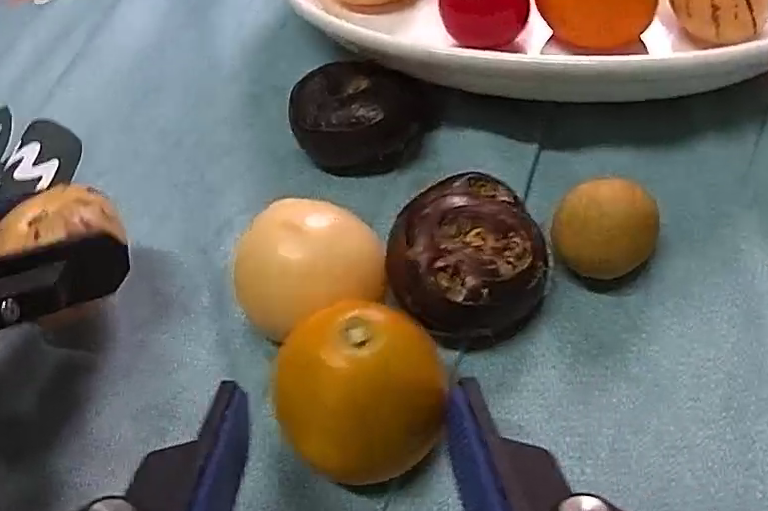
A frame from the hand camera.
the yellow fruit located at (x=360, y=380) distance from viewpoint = 0.11 meters
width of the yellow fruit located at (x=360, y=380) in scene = 0.03 meters
